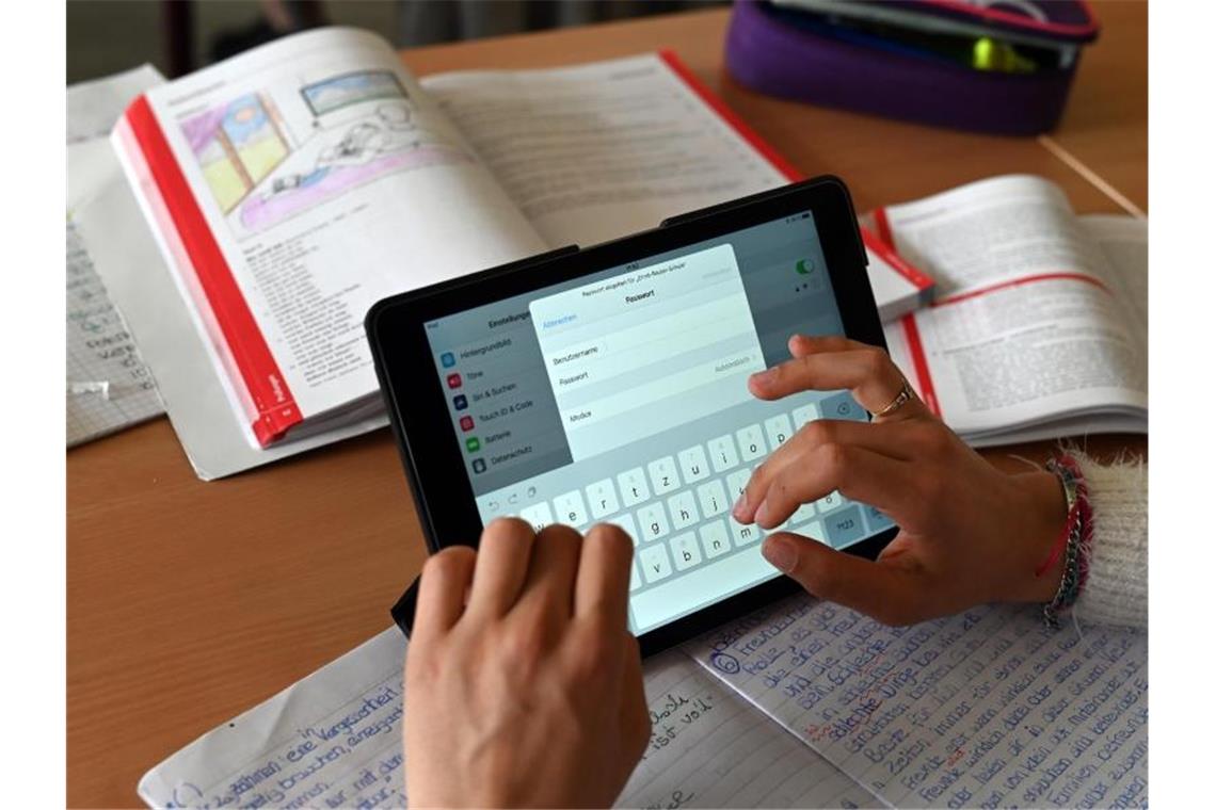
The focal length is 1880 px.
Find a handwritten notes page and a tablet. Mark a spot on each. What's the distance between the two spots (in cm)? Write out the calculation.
Handwritten notes page: pixel (89, 306), depth ≈ 104.0 cm
Tablet: pixel (636, 392), depth ≈ 86.3 cm
Gap in the image plane ≈ 30.4 cm
Depth gap = 104.0 - 86.3 = 17.7 cm
Distance = √(gap in the image plane² + depth gap²) = √(30.4² + 17.7²) = 35.2 cm
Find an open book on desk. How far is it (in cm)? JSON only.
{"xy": [399, 193], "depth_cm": 104.3}
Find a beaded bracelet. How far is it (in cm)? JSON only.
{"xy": [1069, 539], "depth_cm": 91.2}
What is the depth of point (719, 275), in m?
0.88
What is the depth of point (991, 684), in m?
0.88
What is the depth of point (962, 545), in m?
0.88
